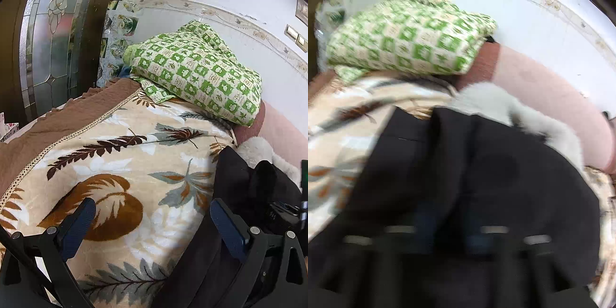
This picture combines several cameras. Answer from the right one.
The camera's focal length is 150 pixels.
| distance from camera to point (461, 142) | 5 in |
| depth separation the large black garment seen at (495, 170) to point (488, 40) | 10 in |
| point-to-point distance point (461, 142)–point (381, 147) | 4 in |
| point (540, 125) depth beyond point (381, 147) | 6 in |
| point (507, 65) distance to camera | 13 in |
